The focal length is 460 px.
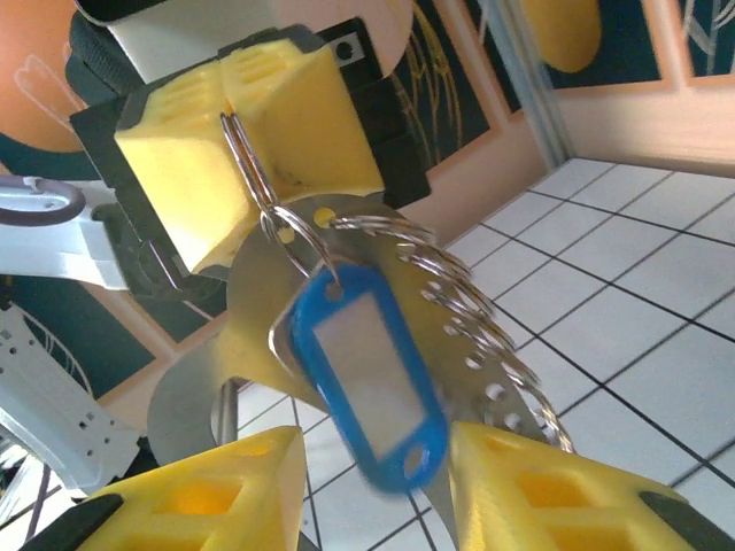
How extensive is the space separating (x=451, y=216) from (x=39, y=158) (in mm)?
645

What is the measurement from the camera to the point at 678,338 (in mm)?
400

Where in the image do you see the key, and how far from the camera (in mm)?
(368,379), 89 mm

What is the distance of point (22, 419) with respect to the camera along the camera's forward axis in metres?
0.386

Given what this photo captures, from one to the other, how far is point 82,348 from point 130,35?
73.4 centimetres

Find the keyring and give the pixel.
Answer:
(471,310)

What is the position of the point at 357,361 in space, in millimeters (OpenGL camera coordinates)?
(-2, -16, -88)

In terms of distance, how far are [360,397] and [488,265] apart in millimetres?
596

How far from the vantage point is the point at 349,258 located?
8.7 centimetres

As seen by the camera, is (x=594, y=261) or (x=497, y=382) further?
(x=594, y=261)

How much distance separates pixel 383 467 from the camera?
90 millimetres

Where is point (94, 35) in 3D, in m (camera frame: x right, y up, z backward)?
(-0.114, 0.102, -0.187)

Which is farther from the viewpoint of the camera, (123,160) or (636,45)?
(636,45)

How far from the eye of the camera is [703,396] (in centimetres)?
34.9

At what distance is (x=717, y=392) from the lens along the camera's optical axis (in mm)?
347

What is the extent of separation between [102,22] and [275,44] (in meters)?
0.058

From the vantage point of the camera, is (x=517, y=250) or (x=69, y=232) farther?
(x=517, y=250)

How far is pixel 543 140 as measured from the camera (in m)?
0.809

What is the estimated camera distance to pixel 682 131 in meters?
0.576
